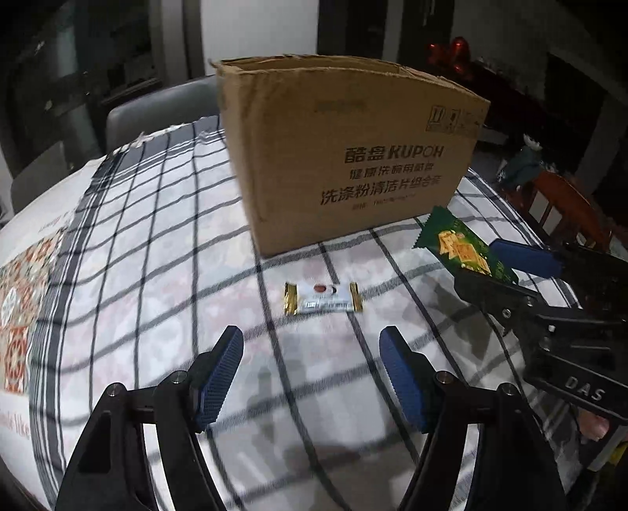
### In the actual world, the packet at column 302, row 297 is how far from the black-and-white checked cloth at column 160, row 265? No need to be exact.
Measured in 3D, the distance from the packet at column 302, row 297 to the black-and-white checked cloth at column 160, row 265 is 6 inches.

